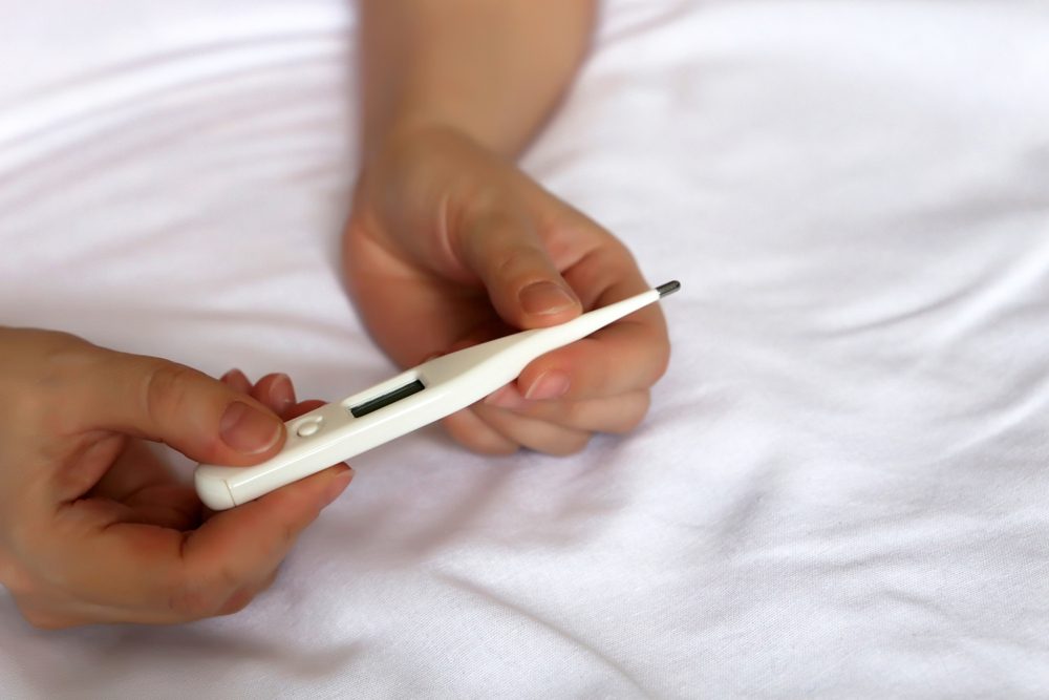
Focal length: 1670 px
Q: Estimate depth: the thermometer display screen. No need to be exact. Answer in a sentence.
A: The thermometer display screen is at a depth of 413 millimeters.
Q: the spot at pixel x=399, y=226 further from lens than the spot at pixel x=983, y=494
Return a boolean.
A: True
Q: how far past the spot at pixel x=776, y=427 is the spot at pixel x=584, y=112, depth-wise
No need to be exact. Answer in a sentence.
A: In this image, the spot at pixel x=584, y=112 is behind the spot at pixel x=776, y=427 by roughly 119 millimeters.
